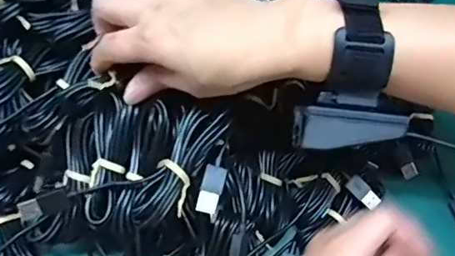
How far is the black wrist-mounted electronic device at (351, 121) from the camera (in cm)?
30.7
